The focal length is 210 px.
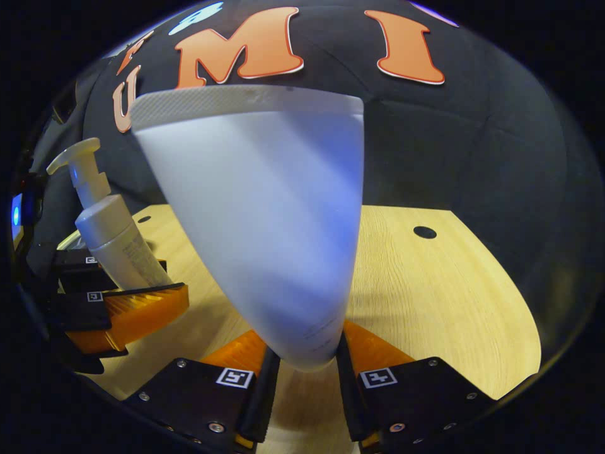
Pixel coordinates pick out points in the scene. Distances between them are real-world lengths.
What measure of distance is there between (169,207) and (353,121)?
761 millimetres

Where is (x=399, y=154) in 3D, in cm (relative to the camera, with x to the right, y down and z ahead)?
(22.0, -19.1, 39.7)

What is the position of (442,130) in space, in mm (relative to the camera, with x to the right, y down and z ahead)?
(316, -254, 324)

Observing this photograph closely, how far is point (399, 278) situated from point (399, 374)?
248 mm

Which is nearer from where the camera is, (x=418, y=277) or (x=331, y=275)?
(x=331, y=275)

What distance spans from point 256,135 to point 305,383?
0.23 meters

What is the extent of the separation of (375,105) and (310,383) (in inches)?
20.75

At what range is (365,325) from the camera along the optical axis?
0.21 metres

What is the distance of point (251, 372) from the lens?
6.2 cm

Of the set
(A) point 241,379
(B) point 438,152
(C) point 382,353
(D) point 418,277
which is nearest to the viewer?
(A) point 241,379

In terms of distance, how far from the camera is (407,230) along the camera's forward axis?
392 mm

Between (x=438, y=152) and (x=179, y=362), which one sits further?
(x=438, y=152)

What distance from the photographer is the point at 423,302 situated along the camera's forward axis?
223 mm

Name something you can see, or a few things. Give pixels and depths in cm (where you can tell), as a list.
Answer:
- white squeeze tube (266, 221): 4.9 cm
- table (441, 296): 22.5 cm
- bottle (110, 239)

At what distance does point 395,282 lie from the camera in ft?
0.88

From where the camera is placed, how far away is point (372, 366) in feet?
0.22

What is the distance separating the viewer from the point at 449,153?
0.35 m

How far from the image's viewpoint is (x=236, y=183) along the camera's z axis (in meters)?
0.04
